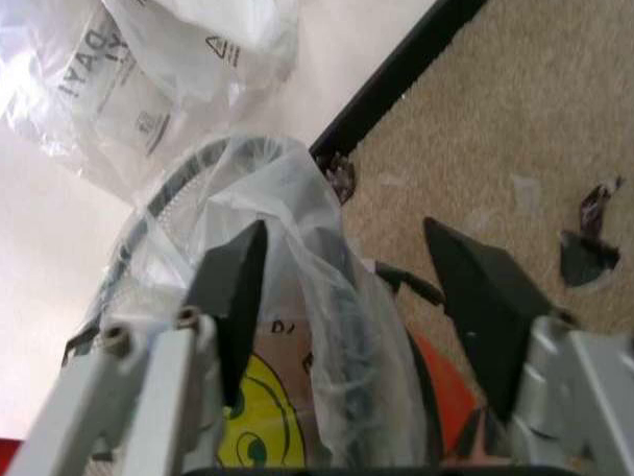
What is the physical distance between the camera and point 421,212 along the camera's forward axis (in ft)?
1.320

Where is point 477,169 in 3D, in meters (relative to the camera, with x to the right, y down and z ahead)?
(0.177, -0.056, 0.376)

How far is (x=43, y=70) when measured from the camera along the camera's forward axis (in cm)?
28.2

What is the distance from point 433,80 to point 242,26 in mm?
277

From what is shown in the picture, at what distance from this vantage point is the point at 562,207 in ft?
1.029

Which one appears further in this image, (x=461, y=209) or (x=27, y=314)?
(x=27, y=314)

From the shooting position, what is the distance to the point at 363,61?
1.434 ft

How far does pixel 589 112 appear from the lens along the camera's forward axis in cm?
32.2

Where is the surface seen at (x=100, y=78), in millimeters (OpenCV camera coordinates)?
(-197, -108, 301)

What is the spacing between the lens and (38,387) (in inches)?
24.66

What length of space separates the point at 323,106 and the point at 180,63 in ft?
0.625

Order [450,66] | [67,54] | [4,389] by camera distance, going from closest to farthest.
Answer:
[67,54] < [450,66] < [4,389]

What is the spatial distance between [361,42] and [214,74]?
0.604 feet

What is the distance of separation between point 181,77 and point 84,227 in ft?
0.812

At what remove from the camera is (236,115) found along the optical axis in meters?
0.390

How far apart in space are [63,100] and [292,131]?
25.7 centimetres

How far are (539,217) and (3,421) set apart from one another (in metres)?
0.957

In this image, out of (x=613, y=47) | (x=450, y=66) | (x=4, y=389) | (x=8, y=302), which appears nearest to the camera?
(x=613, y=47)

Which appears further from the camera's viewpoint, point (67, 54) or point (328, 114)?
point (328, 114)

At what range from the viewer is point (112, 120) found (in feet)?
1.038

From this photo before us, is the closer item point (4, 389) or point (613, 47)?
point (613, 47)

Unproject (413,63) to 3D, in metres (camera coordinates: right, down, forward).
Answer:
(0.127, -0.173, 0.450)

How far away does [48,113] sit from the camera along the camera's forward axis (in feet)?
0.968
